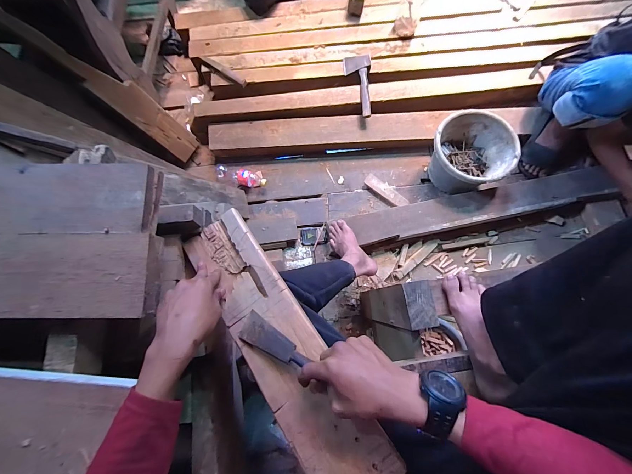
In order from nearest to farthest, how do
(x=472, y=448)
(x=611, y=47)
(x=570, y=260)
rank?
1. (x=472, y=448)
2. (x=570, y=260)
3. (x=611, y=47)

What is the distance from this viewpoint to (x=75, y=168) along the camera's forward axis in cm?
40.0

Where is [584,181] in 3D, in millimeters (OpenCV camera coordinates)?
(1041, -214, 1070)

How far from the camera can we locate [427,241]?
1.07 meters

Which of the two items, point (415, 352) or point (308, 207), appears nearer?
point (415, 352)

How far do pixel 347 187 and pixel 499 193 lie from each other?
57.2 centimetres

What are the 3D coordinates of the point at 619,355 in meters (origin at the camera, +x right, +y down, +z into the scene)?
(0.275, 0.107, 0.251)

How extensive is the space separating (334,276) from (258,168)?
63.8 cm

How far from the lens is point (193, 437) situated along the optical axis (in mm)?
529

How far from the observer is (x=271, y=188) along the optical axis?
1122 millimetres

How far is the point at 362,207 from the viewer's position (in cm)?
111.0

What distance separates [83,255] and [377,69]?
1.15m

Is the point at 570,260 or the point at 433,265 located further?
the point at 433,265

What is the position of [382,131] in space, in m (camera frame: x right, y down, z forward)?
(0.268, -0.423, 1.104)

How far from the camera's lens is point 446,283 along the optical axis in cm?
58.7

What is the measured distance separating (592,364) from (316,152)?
3.395ft

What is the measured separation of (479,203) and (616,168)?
41.7 cm

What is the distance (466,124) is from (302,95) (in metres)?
0.64

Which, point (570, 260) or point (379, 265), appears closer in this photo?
point (570, 260)

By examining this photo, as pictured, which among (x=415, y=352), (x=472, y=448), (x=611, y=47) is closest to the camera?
(x=472, y=448)

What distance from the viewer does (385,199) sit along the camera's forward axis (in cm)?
112.7

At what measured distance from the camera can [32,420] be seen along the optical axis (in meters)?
0.38

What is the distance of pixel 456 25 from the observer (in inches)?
45.20
